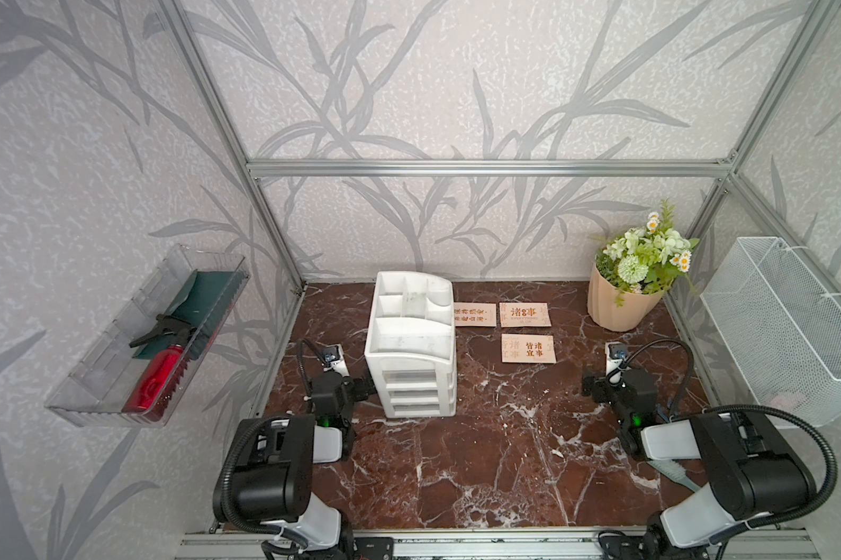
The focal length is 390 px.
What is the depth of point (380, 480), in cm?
84.9
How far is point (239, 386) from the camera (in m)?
0.978
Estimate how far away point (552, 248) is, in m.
1.192
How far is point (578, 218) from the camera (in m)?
1.114
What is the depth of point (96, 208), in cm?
59.4
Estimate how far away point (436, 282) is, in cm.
90.8
